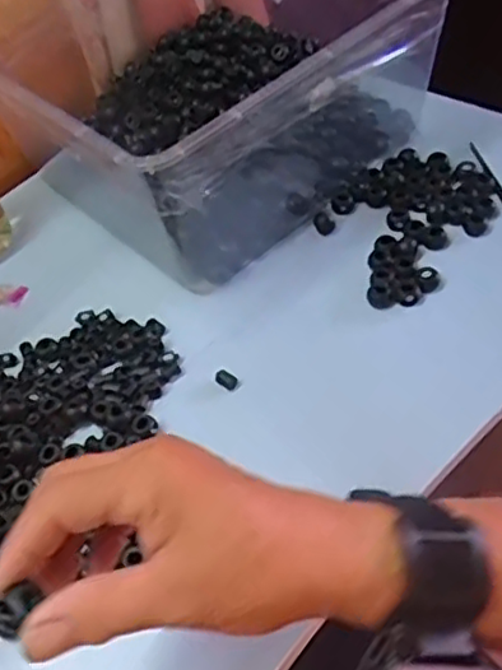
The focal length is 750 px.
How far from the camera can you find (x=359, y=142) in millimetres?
624

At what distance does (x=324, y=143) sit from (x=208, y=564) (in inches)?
16.93

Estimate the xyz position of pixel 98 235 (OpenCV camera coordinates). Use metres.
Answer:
(-0.128, -0.084, 0.625)

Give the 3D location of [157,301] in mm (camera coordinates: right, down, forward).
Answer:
(-71, -26, 568)

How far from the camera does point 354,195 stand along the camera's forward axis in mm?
601

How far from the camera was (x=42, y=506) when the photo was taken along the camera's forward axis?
0.923 feet

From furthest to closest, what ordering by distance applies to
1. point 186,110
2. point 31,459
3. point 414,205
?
point 186,110
point 414,205
point 31,459

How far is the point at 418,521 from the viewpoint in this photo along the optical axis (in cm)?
29.9

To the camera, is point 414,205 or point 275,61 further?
point 275,61

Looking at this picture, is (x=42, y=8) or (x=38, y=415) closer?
(x=38, y=415)

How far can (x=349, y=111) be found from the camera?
64.9 cm

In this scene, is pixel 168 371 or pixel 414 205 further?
pixel 414 205

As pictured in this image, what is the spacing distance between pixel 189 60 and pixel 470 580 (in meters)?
0.54

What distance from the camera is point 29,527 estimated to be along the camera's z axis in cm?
28.0

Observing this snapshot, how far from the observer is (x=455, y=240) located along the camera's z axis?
55.9cm

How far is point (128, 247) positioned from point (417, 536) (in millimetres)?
387

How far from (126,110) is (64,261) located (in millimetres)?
161

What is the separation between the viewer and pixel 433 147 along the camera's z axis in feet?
2.07

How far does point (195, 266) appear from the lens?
22.03 inches

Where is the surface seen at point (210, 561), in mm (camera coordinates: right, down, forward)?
(-15, 81, 272)

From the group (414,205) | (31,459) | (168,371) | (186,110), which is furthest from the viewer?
(186,110)

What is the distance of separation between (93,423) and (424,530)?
25.8cm

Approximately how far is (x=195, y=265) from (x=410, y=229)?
6.44 inches
